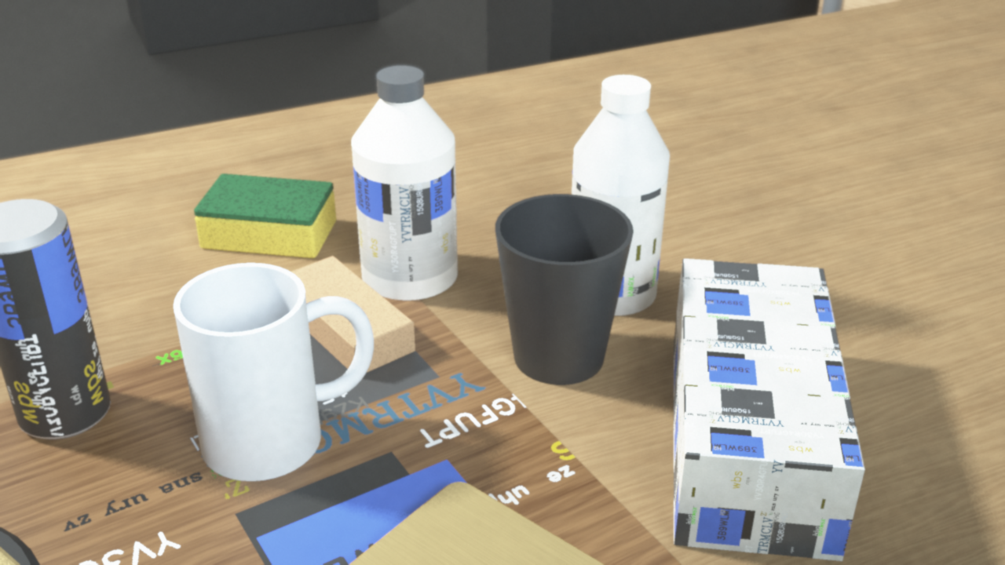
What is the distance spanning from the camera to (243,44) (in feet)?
11.19

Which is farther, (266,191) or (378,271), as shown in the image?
(266,191)

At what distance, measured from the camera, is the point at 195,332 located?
22.74 inches

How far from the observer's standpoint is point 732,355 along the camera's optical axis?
2.040 ft

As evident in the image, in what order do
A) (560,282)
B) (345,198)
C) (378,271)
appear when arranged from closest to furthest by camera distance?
(560,282)
(378,271)
(345,198)

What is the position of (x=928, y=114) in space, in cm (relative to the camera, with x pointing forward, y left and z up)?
(103.2, -38.8, 15.3)

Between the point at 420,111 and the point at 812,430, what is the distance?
31.7 centimetres

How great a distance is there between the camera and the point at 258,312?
25.38 inches

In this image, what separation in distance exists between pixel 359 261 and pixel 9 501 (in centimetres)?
29.5

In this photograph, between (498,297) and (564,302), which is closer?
(564,302)

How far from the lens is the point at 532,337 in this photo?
68.3 centimetres

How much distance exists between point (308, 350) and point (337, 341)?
0.309ft

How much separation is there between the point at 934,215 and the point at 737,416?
388 millimetres

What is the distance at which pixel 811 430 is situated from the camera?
0.57 m

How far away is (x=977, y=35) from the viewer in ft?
3.91

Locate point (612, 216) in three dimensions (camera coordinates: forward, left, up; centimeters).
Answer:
(69.4, -6.8, 4.1)

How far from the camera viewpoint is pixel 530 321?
67.6 centimetres

